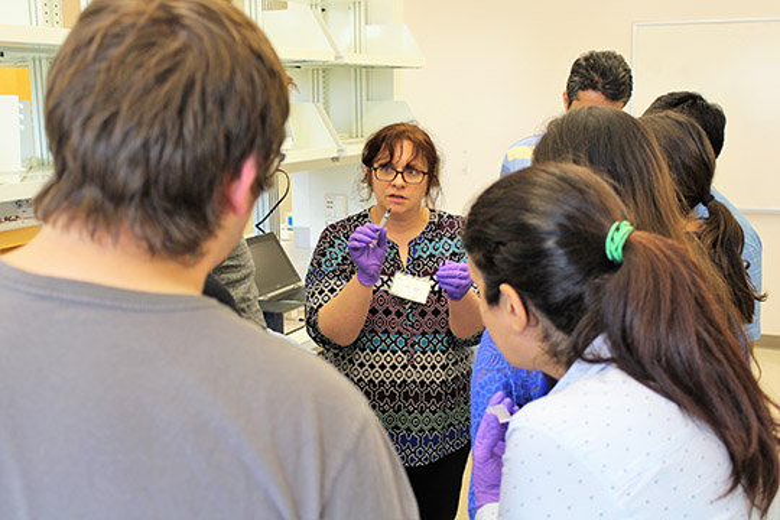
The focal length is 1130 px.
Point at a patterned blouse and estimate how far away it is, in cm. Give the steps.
Position in the image: (402, 340)
Endpoints: (361, 213), (436, 458)
Apparent span = √((436 - 361)² + (458 - 213)²) = 256 px
Physical span ≈ 55.2 cm
Distance = focal length × physical span / apparent span = 1130 × 55.2 / 256 = 243.7 cm
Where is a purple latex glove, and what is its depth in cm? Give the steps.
Position in the image: (490, 454)
Endpoints: (481, 506), (499, 392)
Apparent span = √((499 - 481)² + (506 - 392)²) = 115 px
Physical span ≈ 18.9 cm
Distance = focal length × physical span / apparent span = 1130 × 18.9 / 115 = 185.7 cm
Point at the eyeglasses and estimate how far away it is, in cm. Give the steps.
Position in the image: (393, 174)
Endpoints: (371, 171), (425, 175)
Apparent span = √((425 - 371)² + (175 - 171)²) = 54 px
Physical span ≈ 11.9 cm
Distance = focal length × physical span / apparent span = 1130 × 11.9 / 54 = 249.0 cm
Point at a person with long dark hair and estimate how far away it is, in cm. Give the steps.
Position in the image: (699, 191)
Endpoints: (665, 111), (753, 318)
Apparent span = √((753 - 665)² + (318 - 111)²) = 225 px
Physical span ≈ 42.5 cm
Distance = focal length × physical span / apparent span = 1130 × 42.5 / 225 = 213.4 cm
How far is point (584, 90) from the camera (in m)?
3.246
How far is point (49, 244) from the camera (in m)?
1.320
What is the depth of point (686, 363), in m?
1.588
